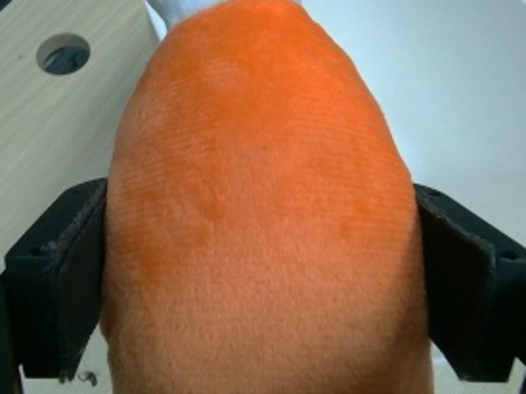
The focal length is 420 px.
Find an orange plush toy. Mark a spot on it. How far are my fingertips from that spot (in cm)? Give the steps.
Where the fingertips would meet: pixel (247, 207), depth ~ 11.4 cm
Orange plush toy: pixel (264, 301), depth ~ 6.4 cm
Forward = object depth - fingertip depth = 6.4 - 11.4 = -5.0 cm
Right of the fingertips ~ -0.1 cm
Down from the fingertips ~ 1.1 cm
Straight-line distance = sqrt(forward**2 + right**2 + down**2) = sqrt((-5.0)**2 + (-0.1)**2 + 1.1**2) = 5.1 cm
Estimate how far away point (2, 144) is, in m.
0.343
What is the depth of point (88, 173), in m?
0.335
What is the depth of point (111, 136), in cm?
34.8
